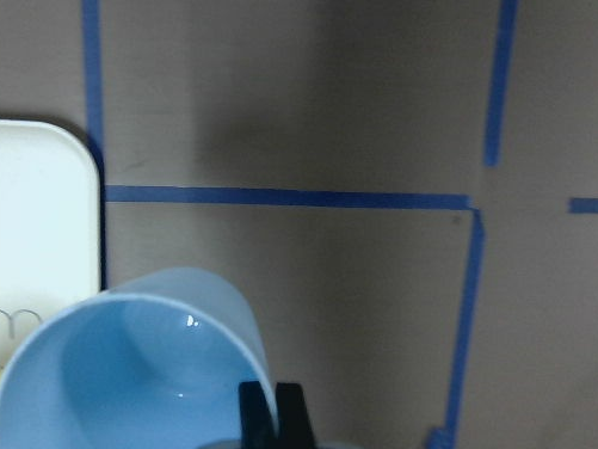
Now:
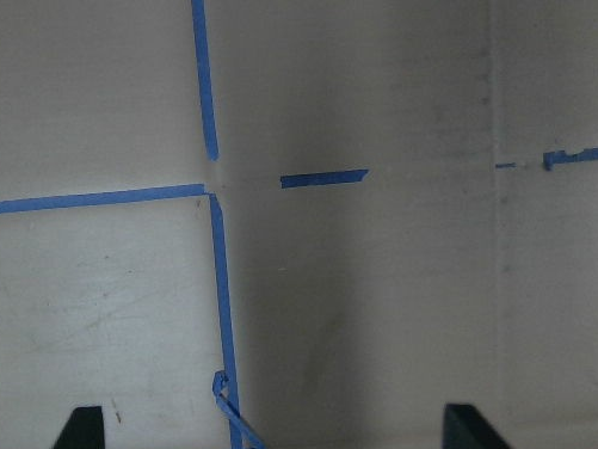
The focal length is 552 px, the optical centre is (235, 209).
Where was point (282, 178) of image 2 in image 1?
[573, 200]
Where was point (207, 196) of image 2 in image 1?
[469, 211]
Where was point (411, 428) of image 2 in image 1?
out of view
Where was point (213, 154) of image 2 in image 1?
[490, 158]
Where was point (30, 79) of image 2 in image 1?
[265, 24]
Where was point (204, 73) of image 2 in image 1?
[506, 45]
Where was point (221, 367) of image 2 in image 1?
[438, 418]
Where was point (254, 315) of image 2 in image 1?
[493, 363]
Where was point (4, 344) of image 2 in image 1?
hidden
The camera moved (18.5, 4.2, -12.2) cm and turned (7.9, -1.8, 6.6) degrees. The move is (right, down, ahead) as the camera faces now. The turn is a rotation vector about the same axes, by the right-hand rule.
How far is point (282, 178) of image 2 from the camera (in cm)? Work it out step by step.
Match in image 1: (573, 200)
Lens distortion: small
Corrected for the turn = (573, 200) rotated by (-7.9, 1.8, -6.6) degrees = (599, 236)
Shift in x = 599 − 282 = 317 px
Pixels from centre = 599 − 235 = 364 px
Depth = (focal length × move right − pixels from centre × move ahead) ÷ shift = (552 × 18.5 − 364 × (-12.2)) ÷ 317 = (10212 − (-4440.8)) ÷ 317 = 14652.8 ÷ 317 = 46.2 cm
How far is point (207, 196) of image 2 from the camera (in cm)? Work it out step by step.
Match in image 1: (469, 211)
Lens distortion: small
Corrected for the turn = (469, 211) rotated by (-7.9, 1.8, -6.6) degrees = (494, 259)
Shift in x = 494 − 207 = 287 px
Pixels from centre = 494 − 235 = 259 px
Depth = (focal length × move right − pixels from centre × move ahead) ÷ shift = (552 × 18.5 − 259 × (-12.2)) ÷ 287 = (10212 − (-3159.8)) ÷ 287 = 13371.8 ÷ 287 = 46.6 cm
